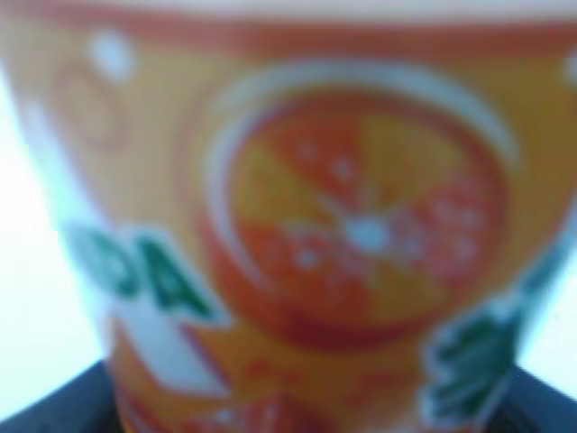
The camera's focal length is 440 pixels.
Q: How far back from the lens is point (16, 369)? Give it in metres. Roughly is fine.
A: Somewhere near 0.18 m.
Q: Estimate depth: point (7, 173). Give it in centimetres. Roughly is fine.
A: Its depth is about 28 cm.
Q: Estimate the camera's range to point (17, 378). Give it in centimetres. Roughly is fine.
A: Around 17 cm.
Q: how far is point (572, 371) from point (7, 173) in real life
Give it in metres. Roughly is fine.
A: 0.31 m or so.
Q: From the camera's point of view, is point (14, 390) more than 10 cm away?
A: Yes.
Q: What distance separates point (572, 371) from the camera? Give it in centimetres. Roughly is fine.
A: The depth is 18 cm.
